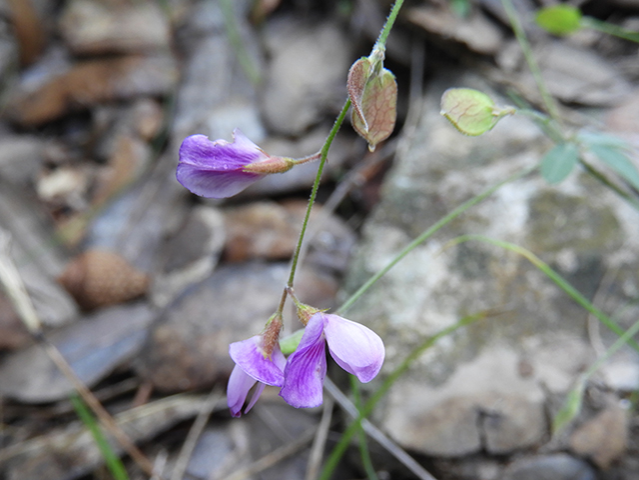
Tell me the distance from the viewpoint to the flower cluster at column 303, row 362. -> 57 millimeters, roughly.
Is the purple flower at column 224, row 165 nearer than 110 millimeters to the camera or not? -> Yes
How far from the camera would you say the green stem at column 314, row 198 is? -> I'd estimate 58 millimeters.
Guess how far pixel column 465, row 104 is from the lens. -> Depth: 70 millimeters.
